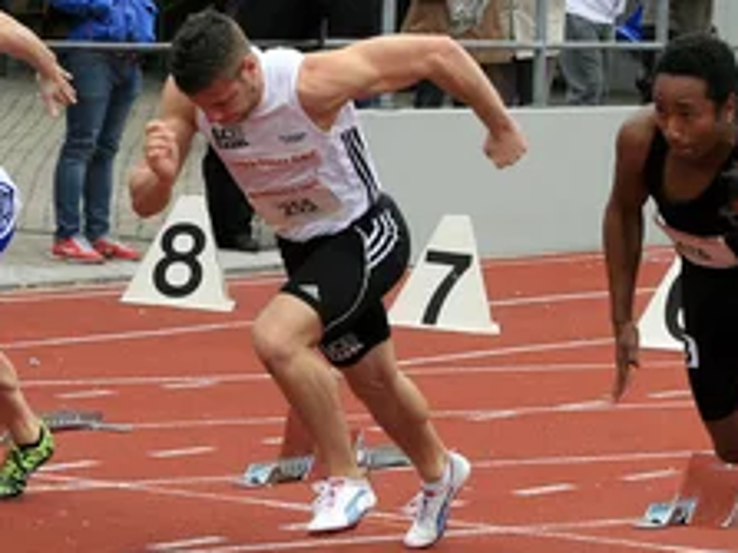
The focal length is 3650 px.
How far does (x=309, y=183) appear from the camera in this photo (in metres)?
11.3

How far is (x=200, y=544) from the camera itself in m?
11.4

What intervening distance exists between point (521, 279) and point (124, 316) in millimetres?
3159

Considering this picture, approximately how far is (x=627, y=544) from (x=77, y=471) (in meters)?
2.20

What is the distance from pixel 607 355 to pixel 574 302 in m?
2.22

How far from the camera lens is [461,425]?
1439 centimetres

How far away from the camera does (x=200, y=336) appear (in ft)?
55.7

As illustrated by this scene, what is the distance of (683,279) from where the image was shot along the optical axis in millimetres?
10407

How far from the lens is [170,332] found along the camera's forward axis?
17066 millimetres

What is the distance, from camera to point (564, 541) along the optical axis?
11.6m

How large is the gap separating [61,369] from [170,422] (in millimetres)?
1597

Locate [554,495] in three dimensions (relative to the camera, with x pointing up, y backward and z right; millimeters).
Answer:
(-758, -12667, 643)

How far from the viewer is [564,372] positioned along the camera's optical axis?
16.2 meters

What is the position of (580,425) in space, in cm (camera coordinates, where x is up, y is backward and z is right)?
(-59, -1447, 84)

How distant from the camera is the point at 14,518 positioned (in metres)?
11.8

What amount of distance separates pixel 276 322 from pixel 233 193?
8552 mm

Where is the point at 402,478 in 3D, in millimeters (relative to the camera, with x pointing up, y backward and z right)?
(-715, -12911, 117)

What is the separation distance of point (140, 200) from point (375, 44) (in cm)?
87
